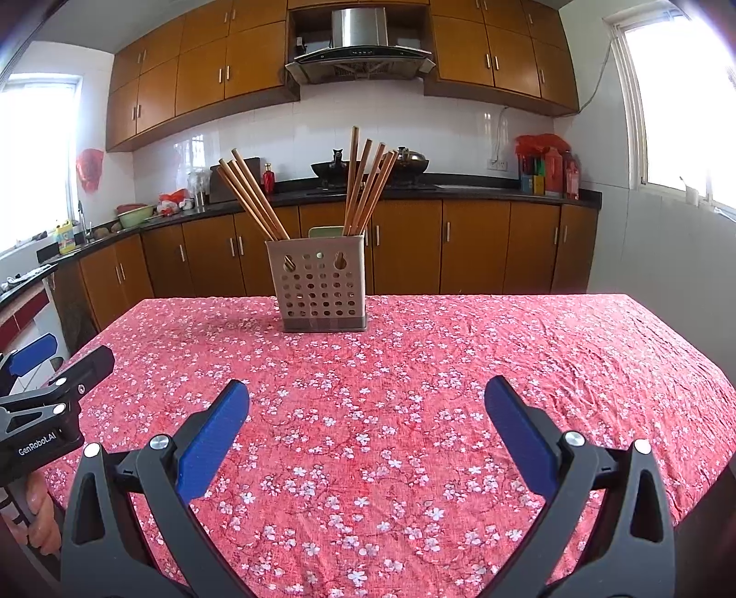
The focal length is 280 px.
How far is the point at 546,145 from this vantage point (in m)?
1.483

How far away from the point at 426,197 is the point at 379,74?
100.4 centimetres

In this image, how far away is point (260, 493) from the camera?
0.584 feet

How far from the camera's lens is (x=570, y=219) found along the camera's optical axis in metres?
1.389

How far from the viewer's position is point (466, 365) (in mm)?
327

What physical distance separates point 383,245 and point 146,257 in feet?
5.112

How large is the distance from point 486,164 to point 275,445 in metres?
2.154

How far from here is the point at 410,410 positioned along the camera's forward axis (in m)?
0.266

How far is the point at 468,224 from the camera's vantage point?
143.3cm

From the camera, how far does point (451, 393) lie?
28.5cm

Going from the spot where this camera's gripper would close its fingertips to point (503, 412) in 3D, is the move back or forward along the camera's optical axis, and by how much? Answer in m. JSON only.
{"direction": "back", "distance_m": 0.039}

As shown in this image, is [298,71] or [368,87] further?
[368,87]

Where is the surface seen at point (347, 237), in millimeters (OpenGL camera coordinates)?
(-24, 77, -350)

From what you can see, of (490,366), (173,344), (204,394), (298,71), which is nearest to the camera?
(204,394)

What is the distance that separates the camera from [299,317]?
0.406m

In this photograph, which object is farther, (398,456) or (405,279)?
(405,279)

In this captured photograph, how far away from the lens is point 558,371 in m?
0.291

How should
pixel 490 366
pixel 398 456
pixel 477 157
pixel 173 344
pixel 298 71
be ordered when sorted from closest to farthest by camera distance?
pixel 398 456, pixel 490 366, pixel 173 344, pixel 298 71, pixel 477 157

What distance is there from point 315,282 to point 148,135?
87.83 inches

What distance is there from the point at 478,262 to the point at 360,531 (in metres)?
1.558

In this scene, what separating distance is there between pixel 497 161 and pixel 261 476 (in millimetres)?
2238

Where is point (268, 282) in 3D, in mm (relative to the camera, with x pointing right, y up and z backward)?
(-563, 93, -1550)

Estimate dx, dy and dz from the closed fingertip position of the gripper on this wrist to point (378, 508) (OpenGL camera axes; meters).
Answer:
(0.007, -0.120, -0.041)

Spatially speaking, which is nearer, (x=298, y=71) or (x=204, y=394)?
(x=204, y=394)

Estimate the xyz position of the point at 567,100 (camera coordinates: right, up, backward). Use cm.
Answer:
(139.8, 138.5, -123.6)

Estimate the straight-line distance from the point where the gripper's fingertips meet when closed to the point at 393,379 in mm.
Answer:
193

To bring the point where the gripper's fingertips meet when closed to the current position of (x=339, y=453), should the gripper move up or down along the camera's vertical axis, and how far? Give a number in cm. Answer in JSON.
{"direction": "down", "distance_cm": 9.8}
